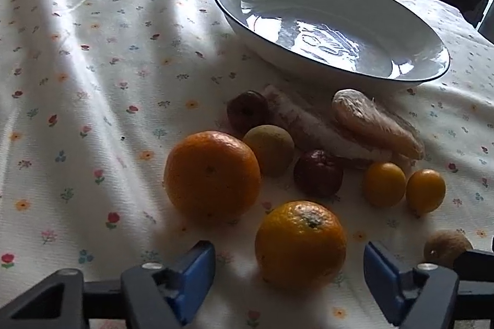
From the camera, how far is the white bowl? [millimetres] About 351mm.
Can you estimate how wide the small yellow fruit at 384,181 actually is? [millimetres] I'd put it at 24mm.
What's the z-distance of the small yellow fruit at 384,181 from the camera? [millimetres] 204mm or so.
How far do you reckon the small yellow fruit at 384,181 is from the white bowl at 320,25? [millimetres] Approximately 202mm.
